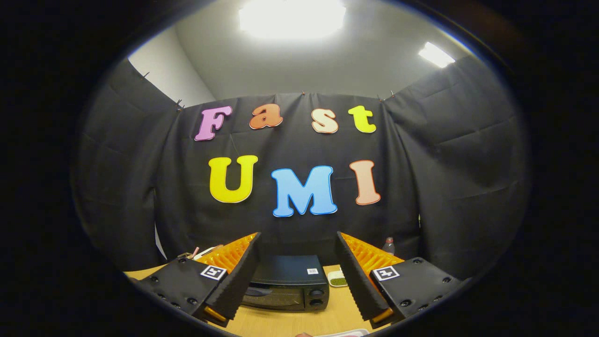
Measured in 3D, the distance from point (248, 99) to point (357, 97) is 35.9 inches.
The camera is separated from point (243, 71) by 59.5 inches.
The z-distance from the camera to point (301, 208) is 32.2 inches.
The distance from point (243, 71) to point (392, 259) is 93.7 inches.
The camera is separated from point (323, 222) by 31.7 inches.
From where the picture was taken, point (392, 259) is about 3.1 inches away.
